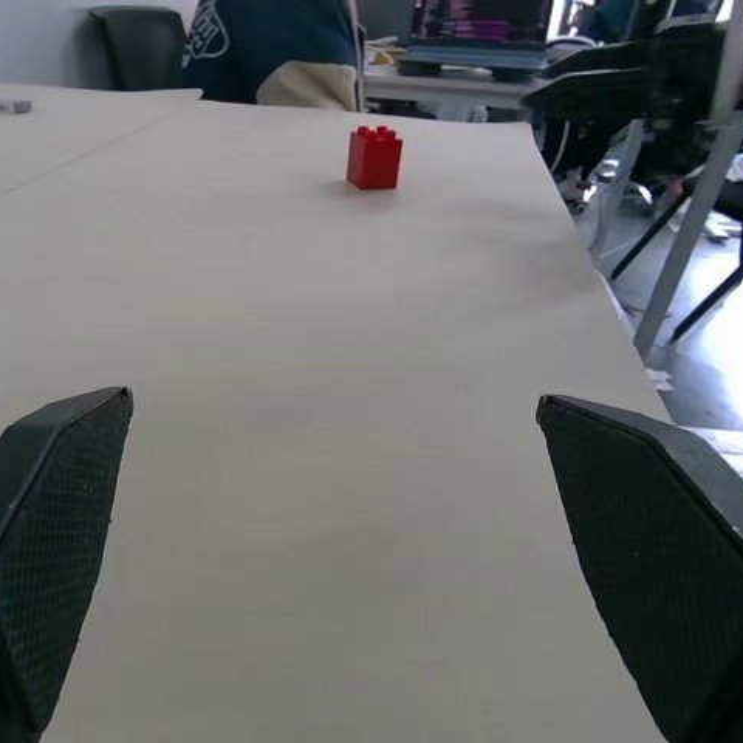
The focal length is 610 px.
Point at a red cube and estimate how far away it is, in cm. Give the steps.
Pixel: (375, 147)
Endpoints: (371, 188), (377, 127)
Span in the image = √((377 − 371)² + (188 − 127)²) = 61 px
True span ≈ 4.5 cm
Distance = focal length × true span ÷ span in the image = 610 × 4.5 ÷ 61 = 45.0 cm
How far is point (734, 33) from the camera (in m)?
0.330
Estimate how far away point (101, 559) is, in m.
0.087
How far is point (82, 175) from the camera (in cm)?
46.5
